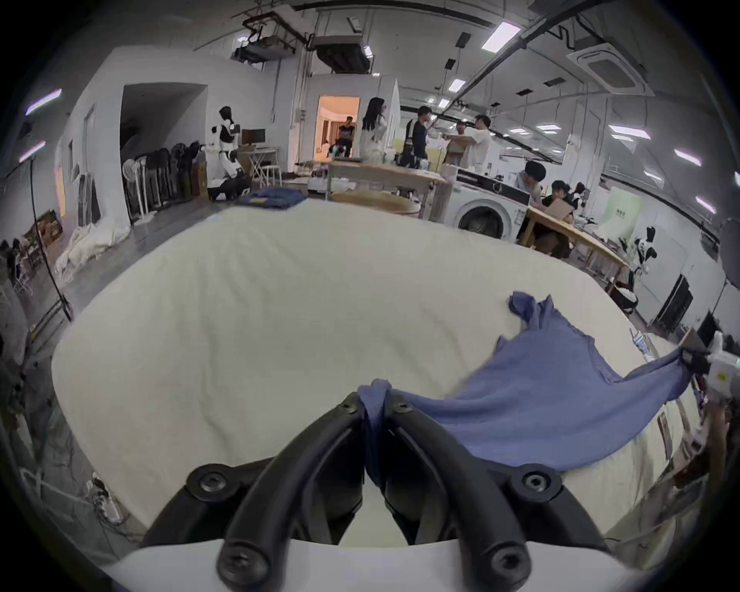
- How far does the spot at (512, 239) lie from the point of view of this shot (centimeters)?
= 137
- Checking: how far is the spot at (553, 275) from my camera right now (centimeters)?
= 72
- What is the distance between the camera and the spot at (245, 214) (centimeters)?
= 68
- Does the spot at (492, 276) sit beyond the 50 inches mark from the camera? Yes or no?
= no
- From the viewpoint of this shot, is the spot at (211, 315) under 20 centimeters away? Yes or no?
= no
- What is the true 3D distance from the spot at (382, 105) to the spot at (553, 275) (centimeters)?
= 275
